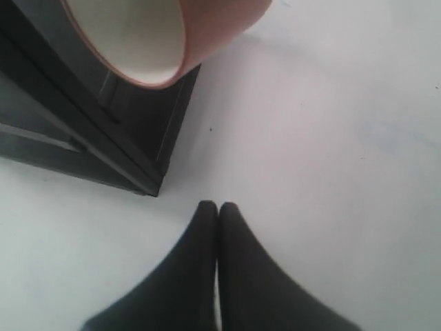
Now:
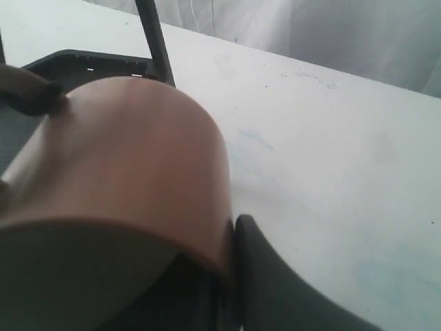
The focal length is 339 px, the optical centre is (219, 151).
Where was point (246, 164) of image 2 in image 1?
[262, 33]
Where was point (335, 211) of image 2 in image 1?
[350, 76]
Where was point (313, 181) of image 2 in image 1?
[330, 48]
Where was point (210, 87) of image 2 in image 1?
out of view
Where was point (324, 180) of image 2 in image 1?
[342, 47]
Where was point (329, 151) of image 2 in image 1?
[349, 17]
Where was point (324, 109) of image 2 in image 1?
out of view
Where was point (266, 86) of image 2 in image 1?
out of view
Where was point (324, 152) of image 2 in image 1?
[343, 18]
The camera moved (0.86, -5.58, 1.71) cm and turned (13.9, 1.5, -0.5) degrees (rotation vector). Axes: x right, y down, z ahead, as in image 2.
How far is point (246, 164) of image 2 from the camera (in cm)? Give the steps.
Match in image 1: (262, 33)
Lens distortion: small
With the camera's turn undone = (262, 33) rotated by (-13.9, -1.5, 0.5) degrees = (252, 120)
Disparity in y = 120 - 164 = -44 px
Pixels from centre = 120 - 151 = -31 px
Depth = (focal length * move down - pixels from centre * move ahead) / disparity = (339 * (-5.58) - (-31) * 1.71) / (-44) = (-1891.62 - (-53.01)) / (-44) = -1838.61 / (-44) = 41.8 cm
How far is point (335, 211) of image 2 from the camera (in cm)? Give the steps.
Match in image 1: (350, 76)
Lens distortion: small
With the camera's turn undone = (350, 76) rotated by (-13.9, -1.5, 0.5) degrees = (337, 161)
Disparity in y = 161 - 211 = -50 px
Pixels from centre = 161 - 151 = 10 px
Depth = (focal length * move down - pixels from centre * move ahead) / disparity = (339 * (-5.58) - 10 * 1.71) / (-50) = (-1891.62 - 17.1) / (-50) = -1908.72 / (-50) = 38.2 cm
